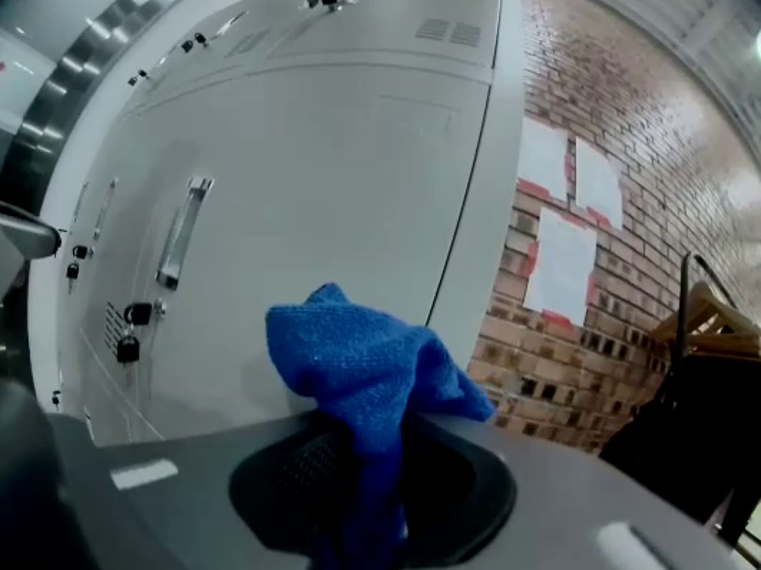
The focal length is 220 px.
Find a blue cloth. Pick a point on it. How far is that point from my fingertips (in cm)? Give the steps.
Where the fingertips would meet: at (366, 396), depth: about 10.7 cm
Blue cloth: at (367, 365), depth: about 7.5 cm
Ahead = object depth - fingertip depth = 7.5 - 10.7 = -3.2 cm
Right of the fingertips: about 0.3 cm
Down from the fingertips: about -2.8 cm
Total distance = sqrt(ahead^2 + right^2 + down^2) = sqrt((-3.2)^2 + 0.3^2 + (-2.8)^2) = 4.3 cm
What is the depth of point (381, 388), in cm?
7.5
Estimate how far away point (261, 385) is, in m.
0.130
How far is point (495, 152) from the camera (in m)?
0.121
